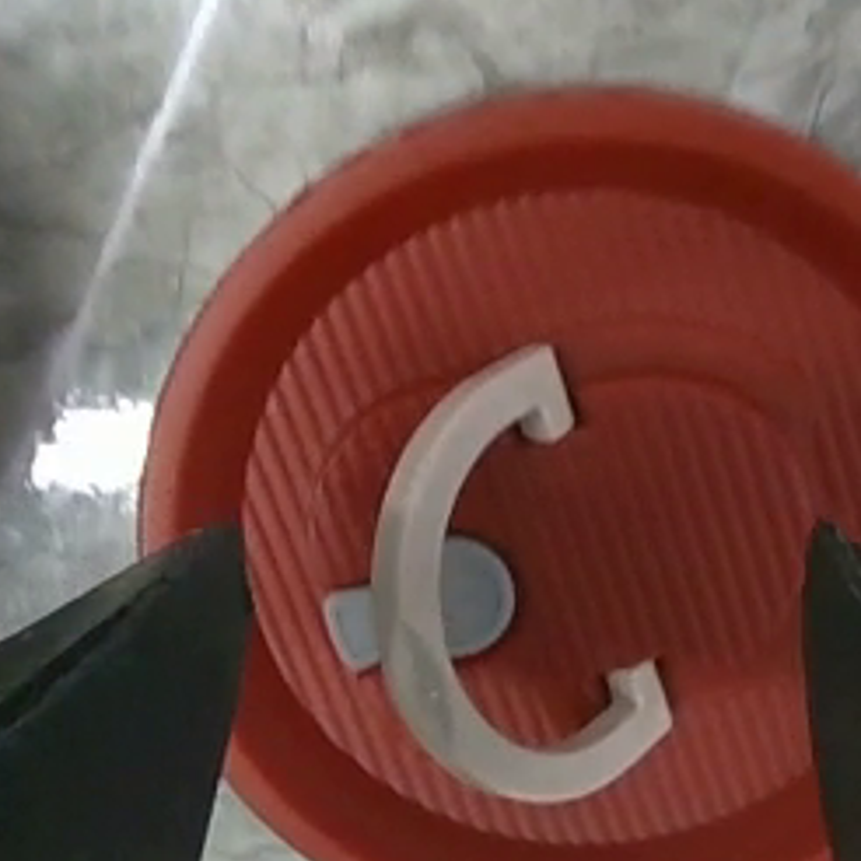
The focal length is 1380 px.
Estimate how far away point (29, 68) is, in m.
0.176
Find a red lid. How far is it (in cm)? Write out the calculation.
Position in the image: (775, 351)
Endpoints: (302, 853), (852, 173)
Size in the image = √((852 - 302)² + (853 - 173)²) = 875 px
Real size ≈ 11.4 cm
Depth = focal length × real size / size in the image = 1380 × 11.4 / 875 = 18.0 cm
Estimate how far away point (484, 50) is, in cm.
17.7
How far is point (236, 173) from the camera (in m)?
0.180
